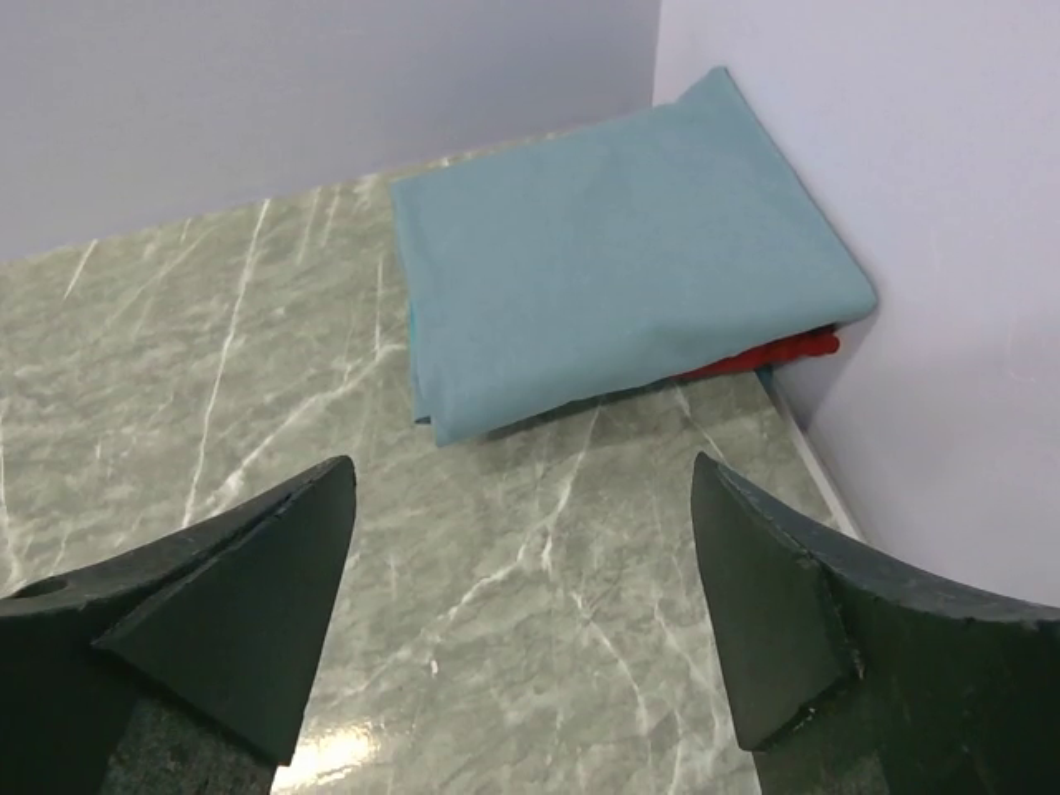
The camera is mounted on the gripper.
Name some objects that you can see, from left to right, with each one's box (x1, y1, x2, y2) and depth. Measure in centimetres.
blue-gray folded cloth: [393, 68, 876, 446], 39.5 cm
red cloth: [676, 326, 840, 381], 41.6 cm

